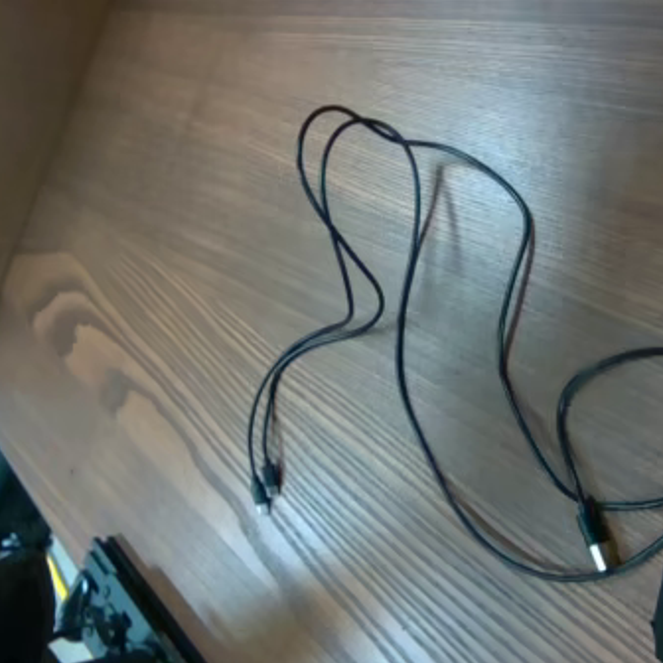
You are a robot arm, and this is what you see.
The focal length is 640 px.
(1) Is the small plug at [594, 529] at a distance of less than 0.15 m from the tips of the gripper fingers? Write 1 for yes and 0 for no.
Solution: 0
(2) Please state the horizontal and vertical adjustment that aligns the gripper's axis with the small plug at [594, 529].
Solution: 0.111 m right, 0.140 m down
